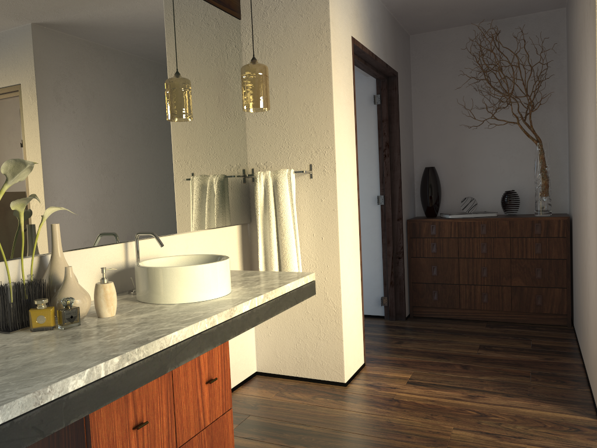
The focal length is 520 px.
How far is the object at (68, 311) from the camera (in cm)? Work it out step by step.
Edge pixels: (68, 297), (68, 326)
Real size ≈ 8.8 cm
Size in the image = 326 - 297 = 29 px
Distance = focal length * real size / size in the image = 520 * 8.8 / 29 = 157.8 cm
